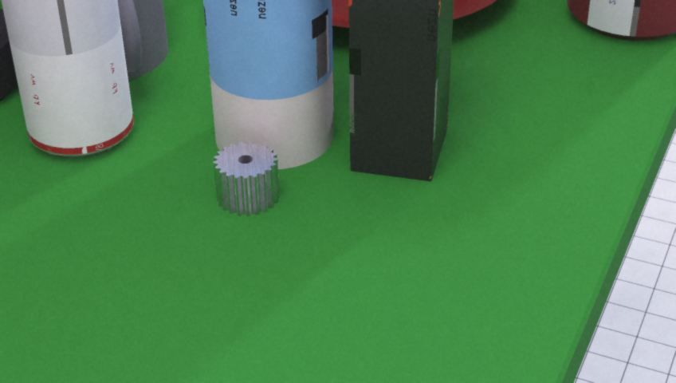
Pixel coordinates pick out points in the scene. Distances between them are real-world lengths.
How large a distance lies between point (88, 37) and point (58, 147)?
62 millimetres

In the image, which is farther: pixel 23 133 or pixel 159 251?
pixel 23 133

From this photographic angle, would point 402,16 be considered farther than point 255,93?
No

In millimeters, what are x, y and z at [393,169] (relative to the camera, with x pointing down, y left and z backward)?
(-11, -27, -577)

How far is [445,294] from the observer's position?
51.1 cm

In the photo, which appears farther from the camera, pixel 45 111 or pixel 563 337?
pixel 45 111

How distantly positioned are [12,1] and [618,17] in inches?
12.96

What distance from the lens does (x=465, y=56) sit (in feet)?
2.21

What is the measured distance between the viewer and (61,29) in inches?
21.65

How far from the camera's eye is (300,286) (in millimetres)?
517

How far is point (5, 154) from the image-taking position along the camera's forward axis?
1.970 ft

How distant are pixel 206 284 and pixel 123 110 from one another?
12.2cm

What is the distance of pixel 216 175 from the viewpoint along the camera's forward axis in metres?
0.55

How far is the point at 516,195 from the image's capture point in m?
0.57

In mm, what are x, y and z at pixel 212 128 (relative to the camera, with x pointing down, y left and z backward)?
(-32, 64, -617)

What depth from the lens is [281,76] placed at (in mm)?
556

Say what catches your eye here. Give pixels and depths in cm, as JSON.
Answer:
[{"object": "gear", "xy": [246, 178], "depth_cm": 54.4}]
